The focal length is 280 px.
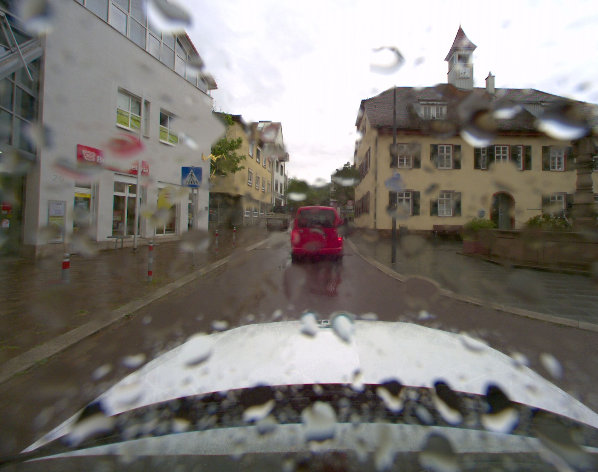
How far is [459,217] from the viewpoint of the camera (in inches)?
669

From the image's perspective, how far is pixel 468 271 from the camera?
6981 mm

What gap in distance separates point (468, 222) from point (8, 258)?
816 inches

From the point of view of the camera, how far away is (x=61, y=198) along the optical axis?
9988mm

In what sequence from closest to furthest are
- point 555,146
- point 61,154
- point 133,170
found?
point 61,154 → point 133,170 → point 555,146

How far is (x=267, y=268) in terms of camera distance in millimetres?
7933

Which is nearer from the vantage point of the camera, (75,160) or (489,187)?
(75,160)

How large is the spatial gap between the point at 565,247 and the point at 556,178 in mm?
13585

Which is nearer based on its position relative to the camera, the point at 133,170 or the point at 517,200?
the point at 133,170

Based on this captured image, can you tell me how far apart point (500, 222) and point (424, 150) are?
680 cm

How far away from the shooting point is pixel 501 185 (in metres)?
16.6

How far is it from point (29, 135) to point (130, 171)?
325 centimetres

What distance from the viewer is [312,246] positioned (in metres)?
8.70

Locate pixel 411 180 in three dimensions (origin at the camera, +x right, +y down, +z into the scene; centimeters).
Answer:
(739, -356, 1727)

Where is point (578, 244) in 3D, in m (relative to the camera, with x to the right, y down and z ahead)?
(7.59, 0.25, 6.88)

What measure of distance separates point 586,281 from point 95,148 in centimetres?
1616

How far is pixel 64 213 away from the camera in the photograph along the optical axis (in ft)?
33.0

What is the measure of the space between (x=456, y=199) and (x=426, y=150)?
12.0 feet

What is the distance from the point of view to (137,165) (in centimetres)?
1081

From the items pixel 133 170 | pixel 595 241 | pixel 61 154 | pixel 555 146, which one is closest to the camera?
pixel 595 241

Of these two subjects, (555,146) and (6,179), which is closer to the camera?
(6,179)

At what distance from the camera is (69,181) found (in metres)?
10.1

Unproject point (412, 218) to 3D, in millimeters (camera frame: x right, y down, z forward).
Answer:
(7439, -1127, 17341)
